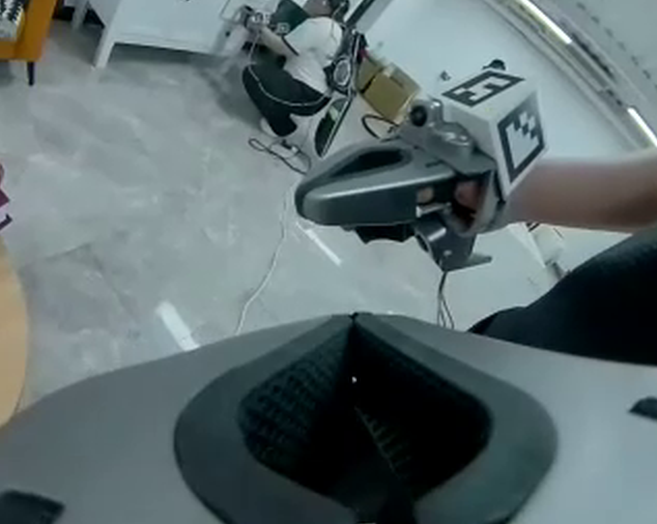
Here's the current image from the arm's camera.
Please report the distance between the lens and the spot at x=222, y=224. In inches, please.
50.4 in

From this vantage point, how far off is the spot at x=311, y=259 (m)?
1.490 m

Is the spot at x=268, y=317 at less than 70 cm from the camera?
No

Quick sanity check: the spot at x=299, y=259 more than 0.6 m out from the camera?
Yes

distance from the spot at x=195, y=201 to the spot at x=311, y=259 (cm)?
57.9 cm

